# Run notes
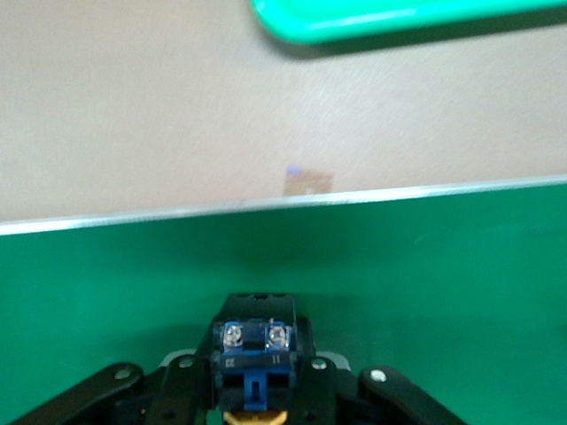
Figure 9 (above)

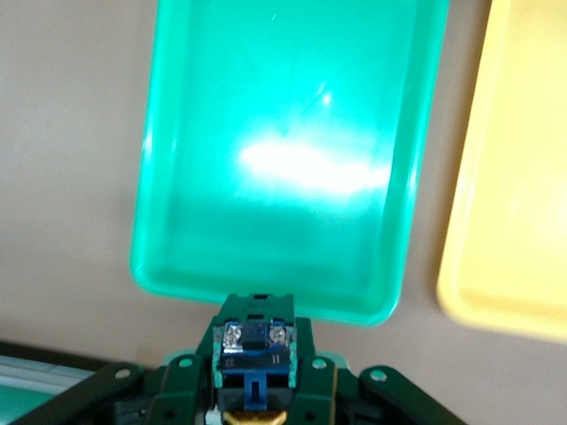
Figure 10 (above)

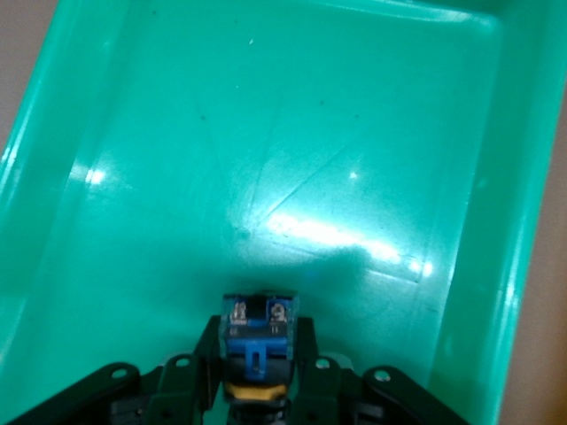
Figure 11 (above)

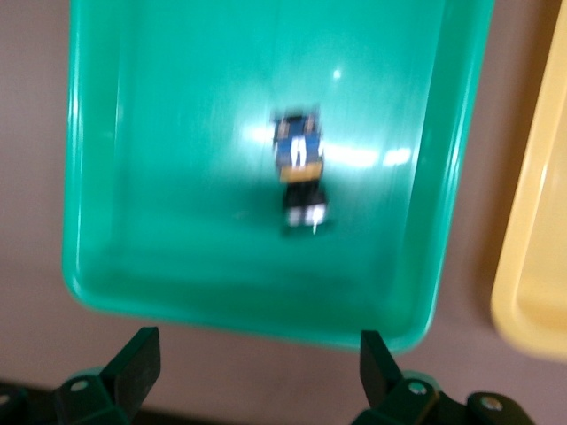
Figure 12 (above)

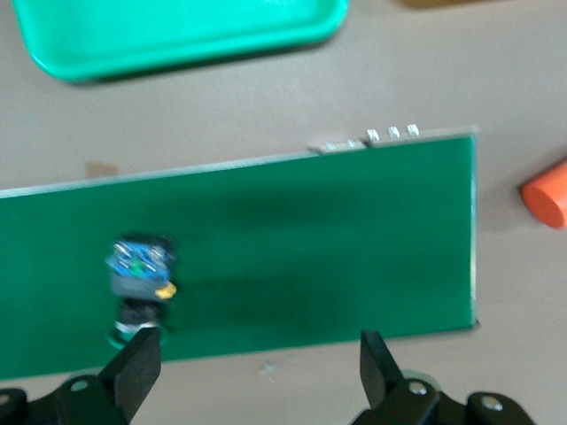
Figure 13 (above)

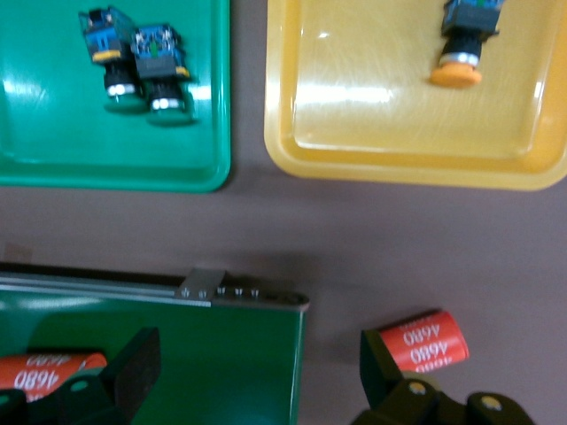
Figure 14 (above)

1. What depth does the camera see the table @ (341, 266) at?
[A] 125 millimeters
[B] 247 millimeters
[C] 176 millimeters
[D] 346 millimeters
D
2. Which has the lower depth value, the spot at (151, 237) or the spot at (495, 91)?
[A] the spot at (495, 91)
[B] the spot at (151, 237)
A
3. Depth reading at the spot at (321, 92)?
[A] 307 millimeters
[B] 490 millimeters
A
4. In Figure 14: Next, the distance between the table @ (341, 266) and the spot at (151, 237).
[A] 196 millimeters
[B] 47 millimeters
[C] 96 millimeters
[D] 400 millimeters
A
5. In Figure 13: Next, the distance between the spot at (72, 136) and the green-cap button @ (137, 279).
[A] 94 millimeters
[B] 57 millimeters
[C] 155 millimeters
C
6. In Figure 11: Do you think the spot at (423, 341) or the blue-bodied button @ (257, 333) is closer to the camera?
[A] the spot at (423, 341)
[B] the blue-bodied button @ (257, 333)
B
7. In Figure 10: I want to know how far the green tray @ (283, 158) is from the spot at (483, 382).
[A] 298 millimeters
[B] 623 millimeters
A
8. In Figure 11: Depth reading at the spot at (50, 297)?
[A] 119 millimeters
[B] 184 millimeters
B
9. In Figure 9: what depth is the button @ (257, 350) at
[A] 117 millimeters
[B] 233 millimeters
A
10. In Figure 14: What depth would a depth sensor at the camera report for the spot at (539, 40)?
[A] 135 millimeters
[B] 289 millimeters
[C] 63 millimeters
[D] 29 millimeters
B
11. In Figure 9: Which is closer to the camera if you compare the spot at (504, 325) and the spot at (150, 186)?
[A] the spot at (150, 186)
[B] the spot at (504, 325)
B
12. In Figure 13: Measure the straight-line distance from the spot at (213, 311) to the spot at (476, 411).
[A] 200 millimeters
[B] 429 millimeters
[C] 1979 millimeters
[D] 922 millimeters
A
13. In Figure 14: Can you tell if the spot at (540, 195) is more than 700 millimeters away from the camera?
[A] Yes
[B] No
B
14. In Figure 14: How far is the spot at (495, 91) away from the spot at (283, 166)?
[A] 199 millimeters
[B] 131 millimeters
A
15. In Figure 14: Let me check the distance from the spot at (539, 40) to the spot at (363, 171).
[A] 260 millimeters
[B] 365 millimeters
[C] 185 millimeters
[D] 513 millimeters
C
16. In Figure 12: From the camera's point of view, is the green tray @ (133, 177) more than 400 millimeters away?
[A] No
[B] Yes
A
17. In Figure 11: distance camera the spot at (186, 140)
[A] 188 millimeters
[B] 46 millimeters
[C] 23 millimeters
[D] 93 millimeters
A
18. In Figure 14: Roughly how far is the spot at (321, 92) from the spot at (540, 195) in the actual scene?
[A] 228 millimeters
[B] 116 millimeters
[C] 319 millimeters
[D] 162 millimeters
A
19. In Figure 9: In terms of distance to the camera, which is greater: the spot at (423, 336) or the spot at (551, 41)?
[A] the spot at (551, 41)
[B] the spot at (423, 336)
A
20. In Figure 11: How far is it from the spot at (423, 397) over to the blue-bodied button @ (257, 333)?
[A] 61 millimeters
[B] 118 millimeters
A
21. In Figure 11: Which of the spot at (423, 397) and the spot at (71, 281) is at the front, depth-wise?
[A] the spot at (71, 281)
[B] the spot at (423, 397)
B
